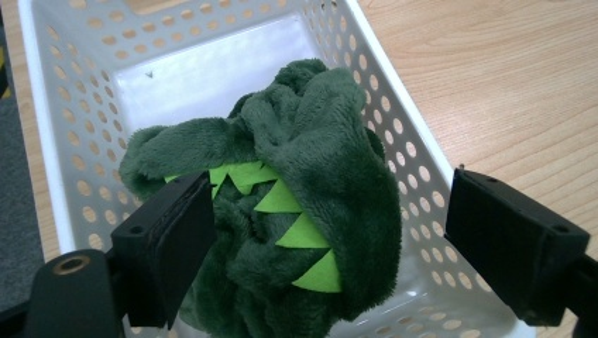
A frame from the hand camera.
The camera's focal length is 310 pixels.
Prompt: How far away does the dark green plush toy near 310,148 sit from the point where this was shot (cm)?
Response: 11.3 cm

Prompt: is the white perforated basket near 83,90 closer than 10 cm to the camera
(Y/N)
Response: N

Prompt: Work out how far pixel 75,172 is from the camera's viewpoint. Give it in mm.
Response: 148 mm

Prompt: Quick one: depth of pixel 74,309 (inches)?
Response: 1.9 in

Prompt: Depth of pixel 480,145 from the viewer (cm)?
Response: 22.2 cm

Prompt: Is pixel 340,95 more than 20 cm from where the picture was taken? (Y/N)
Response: N

